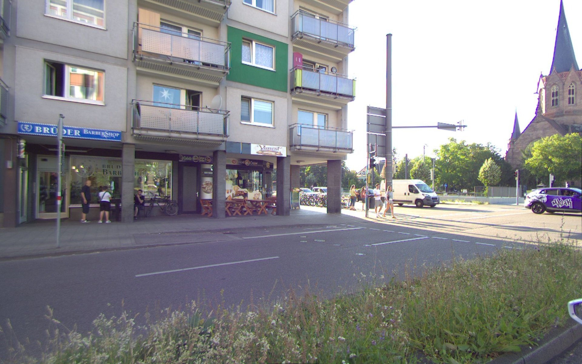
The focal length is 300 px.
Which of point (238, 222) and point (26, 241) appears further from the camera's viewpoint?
point (238, 222)

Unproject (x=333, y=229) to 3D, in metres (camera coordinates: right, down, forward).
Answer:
(1.51, 1.63, 11.20)

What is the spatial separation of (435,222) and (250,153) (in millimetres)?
9731

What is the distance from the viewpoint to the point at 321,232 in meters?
10.2

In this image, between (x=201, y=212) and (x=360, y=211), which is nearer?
(x=201, y=212)

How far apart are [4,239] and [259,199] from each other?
10.3 m

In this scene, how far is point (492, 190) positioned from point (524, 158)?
5375 centimetres

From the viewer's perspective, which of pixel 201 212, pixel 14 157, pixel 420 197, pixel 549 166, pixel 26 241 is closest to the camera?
pixel 26 241

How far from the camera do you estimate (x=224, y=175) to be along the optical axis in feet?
56.4

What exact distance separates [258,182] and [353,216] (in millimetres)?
8918

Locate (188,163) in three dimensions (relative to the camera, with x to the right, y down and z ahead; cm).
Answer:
(-557, -103, 1585)

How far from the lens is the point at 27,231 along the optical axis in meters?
9.28

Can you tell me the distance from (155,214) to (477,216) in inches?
669

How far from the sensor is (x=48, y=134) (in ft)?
34.6

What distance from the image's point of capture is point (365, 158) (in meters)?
16.5

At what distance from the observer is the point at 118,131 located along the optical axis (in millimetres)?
11657

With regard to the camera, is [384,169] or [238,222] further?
[384,169]

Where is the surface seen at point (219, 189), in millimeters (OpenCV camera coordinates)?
(-3474, 220, 13980)

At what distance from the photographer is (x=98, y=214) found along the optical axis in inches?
466

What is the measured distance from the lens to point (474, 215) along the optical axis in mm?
16410

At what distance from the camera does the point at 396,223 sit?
1297cm

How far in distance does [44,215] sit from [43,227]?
13.4 ft

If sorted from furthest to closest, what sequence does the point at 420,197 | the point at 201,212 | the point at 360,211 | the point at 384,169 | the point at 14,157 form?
1. the point at 420,197
2. the point at 384,169
3. the point at 360,211
4. the point at 201,212
5. the point at 14,157
